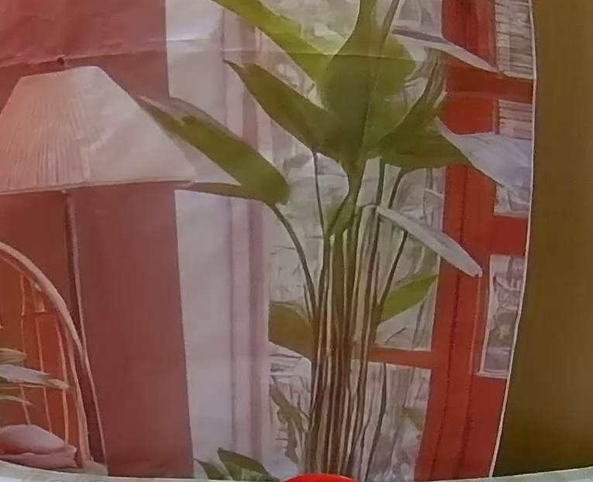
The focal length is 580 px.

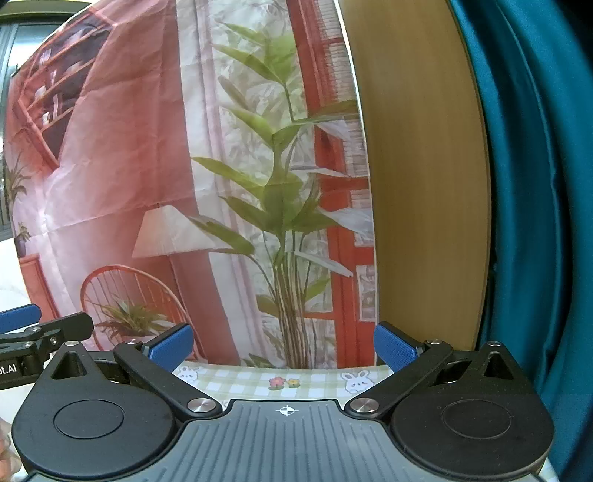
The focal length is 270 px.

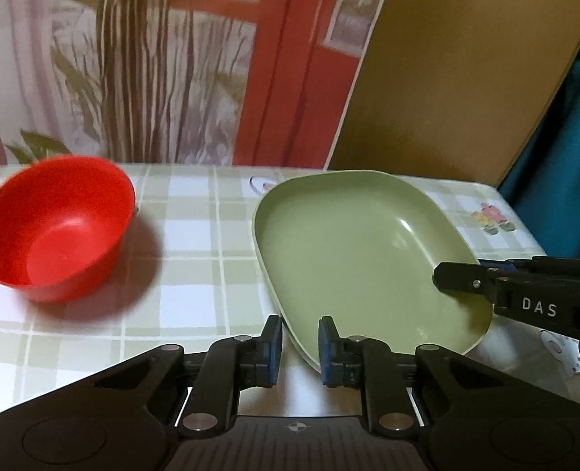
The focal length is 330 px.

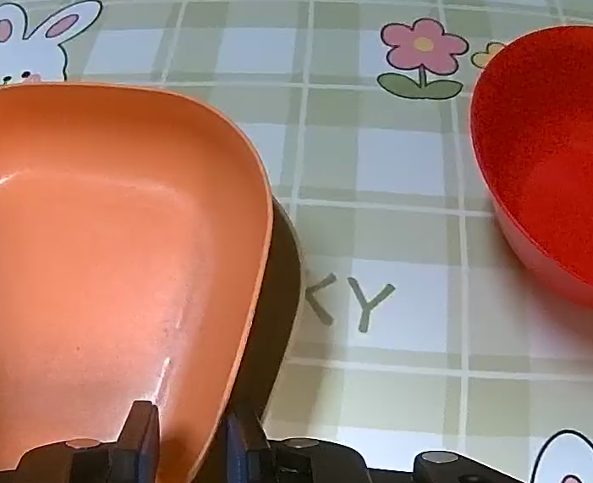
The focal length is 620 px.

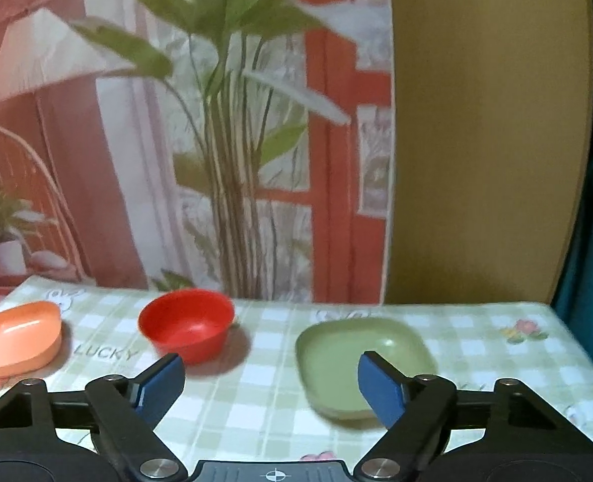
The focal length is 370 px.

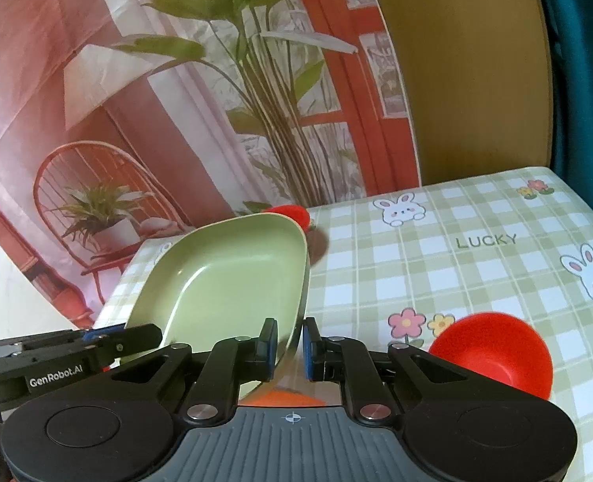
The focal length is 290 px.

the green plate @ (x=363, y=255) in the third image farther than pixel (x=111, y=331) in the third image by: 45 millimetres
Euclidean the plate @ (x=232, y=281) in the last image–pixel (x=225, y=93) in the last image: 385 millimetres
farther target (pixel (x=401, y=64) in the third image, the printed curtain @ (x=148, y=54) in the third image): Pixel (x=401, y=64) in the third image
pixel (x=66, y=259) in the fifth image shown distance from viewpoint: 615 millimetres
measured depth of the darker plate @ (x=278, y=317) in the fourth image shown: 232 millimetres
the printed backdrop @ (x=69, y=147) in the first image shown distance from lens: 551 millimetres
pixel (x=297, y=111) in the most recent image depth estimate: 472 millimetres
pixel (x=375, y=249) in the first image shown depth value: 636 millimetres
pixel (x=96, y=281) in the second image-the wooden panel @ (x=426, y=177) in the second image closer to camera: The wooden panel @ (x=426, y=177) in the second image
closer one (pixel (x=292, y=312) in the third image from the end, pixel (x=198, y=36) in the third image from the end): Pixel (x=292, y=312) in the third image from the end
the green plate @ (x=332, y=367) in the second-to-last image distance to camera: 415 millimetres
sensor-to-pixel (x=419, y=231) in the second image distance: 609 millimetres
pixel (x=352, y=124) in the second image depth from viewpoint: 550 millimetres
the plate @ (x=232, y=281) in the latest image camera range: 203 millimetres
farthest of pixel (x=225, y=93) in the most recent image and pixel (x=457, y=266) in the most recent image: Pixel (x=225, y=93) in the most recent image
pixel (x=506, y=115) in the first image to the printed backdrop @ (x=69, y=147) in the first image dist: 465 millimetres
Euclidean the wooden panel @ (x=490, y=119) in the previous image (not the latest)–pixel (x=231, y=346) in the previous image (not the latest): 467 millimetres
